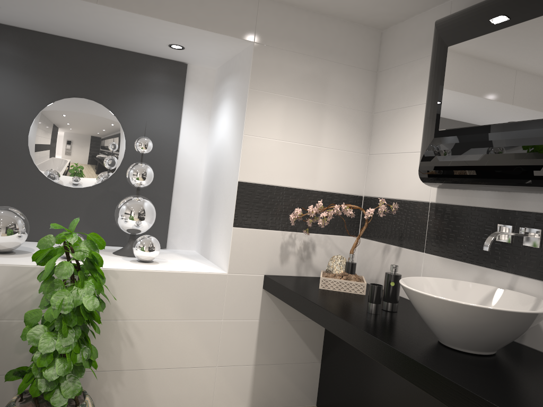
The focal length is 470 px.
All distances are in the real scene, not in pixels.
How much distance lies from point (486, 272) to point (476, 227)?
220 millimetres

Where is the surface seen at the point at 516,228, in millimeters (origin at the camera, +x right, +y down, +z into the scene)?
(1072, 178, 2059)

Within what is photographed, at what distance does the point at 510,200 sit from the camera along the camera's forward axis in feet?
6.89

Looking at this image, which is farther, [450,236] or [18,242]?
[18,242]

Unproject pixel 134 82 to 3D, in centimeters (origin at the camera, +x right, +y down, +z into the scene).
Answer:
(-98, -76, 336)

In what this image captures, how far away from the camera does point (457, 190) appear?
94.5 inches

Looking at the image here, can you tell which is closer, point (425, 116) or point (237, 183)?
point (425, 116)

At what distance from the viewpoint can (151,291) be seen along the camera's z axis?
265 centimetres

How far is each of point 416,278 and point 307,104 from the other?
1.36 metres

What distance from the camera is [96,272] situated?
2.34 meters

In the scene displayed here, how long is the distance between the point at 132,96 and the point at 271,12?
1181 millimetres

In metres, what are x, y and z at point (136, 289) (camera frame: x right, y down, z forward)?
(-0.75, 0.57, 2.62)

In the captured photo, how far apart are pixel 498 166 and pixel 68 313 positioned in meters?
2.01

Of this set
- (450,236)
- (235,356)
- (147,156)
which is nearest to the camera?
(450,236)

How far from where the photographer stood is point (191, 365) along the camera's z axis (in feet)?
9.03

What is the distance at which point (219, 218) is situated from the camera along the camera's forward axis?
121 inches

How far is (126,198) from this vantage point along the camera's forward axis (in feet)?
9.96

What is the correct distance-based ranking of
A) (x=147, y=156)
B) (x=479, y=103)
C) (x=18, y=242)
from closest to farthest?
(x=479, y=103)
(x=18, y=242)
(x=147, y=156)

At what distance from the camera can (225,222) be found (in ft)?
9.74

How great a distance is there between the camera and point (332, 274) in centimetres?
274

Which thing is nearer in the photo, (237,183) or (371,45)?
(237,183)

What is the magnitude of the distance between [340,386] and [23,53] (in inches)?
115

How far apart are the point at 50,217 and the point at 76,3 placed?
4.69 ft
